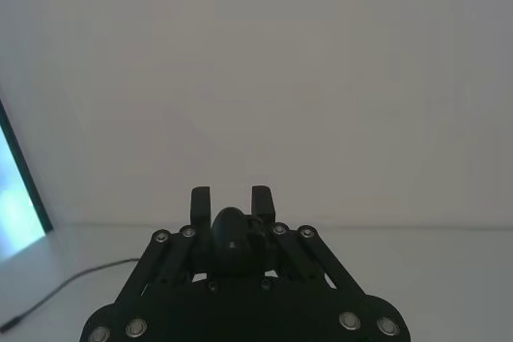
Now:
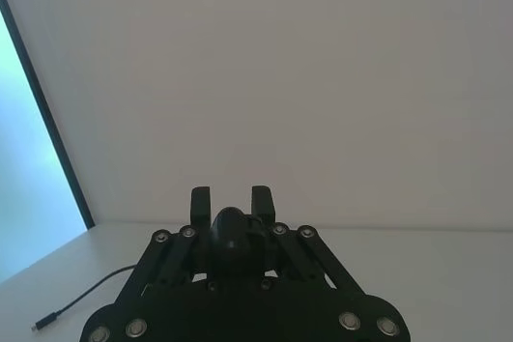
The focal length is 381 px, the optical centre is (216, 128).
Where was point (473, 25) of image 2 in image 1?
[397, 56]
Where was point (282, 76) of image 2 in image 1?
[236, 92]
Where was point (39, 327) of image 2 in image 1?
[2, 330]
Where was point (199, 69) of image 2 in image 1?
[158, 81]
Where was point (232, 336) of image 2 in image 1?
on the gripper
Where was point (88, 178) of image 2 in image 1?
[46, 182]
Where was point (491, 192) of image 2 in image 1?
[410, 196]
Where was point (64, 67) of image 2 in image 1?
[22, 73]
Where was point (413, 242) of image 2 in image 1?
[347, 240]
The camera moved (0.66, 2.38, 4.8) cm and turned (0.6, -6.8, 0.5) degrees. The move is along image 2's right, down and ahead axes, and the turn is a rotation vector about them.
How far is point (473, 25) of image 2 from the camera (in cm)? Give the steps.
Same point in image 1: (397, 56)
Lens distortion: small
With the camera's turn undone = (397, 56) rotated by (-0.6, 6.8, -0.5) degrees = (455, 54)
Parallax in y = 54 - 25 = 29 px
Pixels from centre = 54 - 128 = -74 px
Depth = (focal length * move down - pixels from centre * move ahead) / parallax = (381 * 2.38 - (-74) * 4.8) / 29 = (906.78 - (-355.2)) / 29 = 1261.98 / 29 = 43.5 cm
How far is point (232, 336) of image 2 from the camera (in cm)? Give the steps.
Same point in image 1: it moves with the camera, so can't triangulate
Estimated depth ~ 10.0 cm
